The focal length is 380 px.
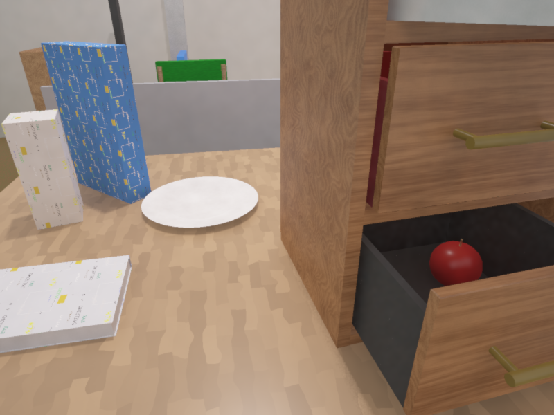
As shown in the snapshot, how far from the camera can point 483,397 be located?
14.52 inches

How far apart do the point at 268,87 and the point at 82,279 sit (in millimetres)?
891

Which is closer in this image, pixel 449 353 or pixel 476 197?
pixel 449 353

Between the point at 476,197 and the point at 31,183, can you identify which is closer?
the point at 476,197

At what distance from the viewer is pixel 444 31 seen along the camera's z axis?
31.1 centimetres

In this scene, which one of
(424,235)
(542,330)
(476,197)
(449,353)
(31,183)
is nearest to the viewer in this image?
(449,353)

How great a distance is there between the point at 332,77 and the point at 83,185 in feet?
2.390

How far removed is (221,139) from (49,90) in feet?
1.741

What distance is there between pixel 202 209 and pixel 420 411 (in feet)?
1.760

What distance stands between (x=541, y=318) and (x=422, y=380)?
0.393ft

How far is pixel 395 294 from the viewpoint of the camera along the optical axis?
353 millimetres

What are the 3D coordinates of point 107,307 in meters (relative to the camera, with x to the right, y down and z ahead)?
(-0.217, 0.128, 0.485)

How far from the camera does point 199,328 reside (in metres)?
0.483

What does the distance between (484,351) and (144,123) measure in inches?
45.23

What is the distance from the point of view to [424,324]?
30.9cm

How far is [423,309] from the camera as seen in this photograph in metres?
0.315

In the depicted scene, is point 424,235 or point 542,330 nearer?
point 542,330

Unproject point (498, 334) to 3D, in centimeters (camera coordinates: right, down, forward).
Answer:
(19.1, 11.0, 32.7)

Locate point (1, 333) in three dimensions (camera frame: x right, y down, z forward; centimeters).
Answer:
(-32.5, 14.9, 44.6)

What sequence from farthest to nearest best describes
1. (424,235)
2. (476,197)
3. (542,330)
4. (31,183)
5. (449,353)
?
(31,183) → (424,235) → (476,197) → (542,330) → (449,353)

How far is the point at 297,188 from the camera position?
531 millimetres

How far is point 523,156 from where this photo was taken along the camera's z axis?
37.8 centimetres

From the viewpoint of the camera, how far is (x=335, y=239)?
16.26 inches
